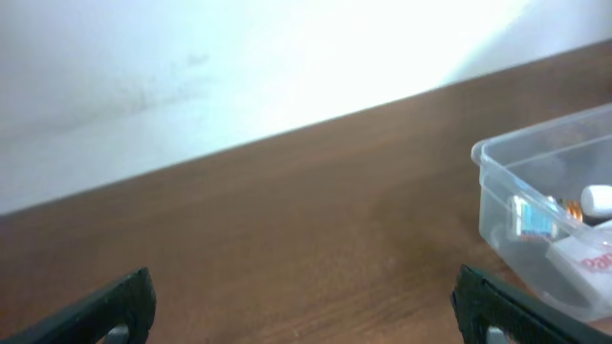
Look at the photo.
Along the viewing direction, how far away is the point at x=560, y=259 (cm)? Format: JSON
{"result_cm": 22.0}
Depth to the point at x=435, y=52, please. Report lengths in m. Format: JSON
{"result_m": 0.601}
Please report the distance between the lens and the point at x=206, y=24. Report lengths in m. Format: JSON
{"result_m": 0.490}
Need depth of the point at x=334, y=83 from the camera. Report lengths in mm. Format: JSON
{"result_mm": 588}
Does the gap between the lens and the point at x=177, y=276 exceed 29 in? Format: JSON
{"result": false}
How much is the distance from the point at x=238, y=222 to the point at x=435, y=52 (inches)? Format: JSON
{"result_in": 19.4}
